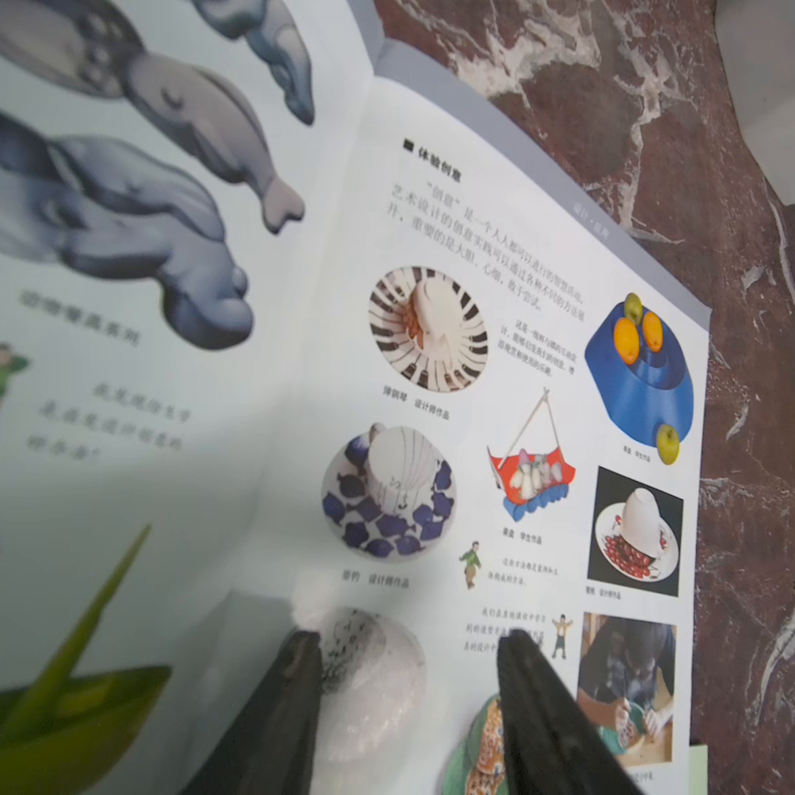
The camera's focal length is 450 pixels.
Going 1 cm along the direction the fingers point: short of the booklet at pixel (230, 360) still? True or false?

true

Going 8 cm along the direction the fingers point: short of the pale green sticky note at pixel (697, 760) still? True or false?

false

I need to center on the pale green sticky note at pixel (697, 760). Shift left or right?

right

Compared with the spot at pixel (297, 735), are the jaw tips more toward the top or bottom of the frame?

top

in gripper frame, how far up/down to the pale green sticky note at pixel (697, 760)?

11.2 cm down

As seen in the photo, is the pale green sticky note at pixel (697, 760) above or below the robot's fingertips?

below

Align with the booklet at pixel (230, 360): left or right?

left

